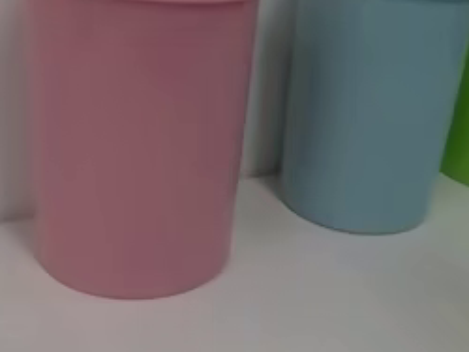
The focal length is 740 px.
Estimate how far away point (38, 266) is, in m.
0.536
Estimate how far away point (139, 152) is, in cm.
46.4
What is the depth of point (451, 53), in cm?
59.5
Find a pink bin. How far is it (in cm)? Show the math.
Pixel: (137, 94)
Opposite edges: (30, 122), (242, 122)
Size in the image = 242 − 30 = 212 px
Actual size ≈ 13.6 cm
Distance from the camera = focal length × actual size / size in the image = 740 × 13.6 / 212 = 47.5 cm
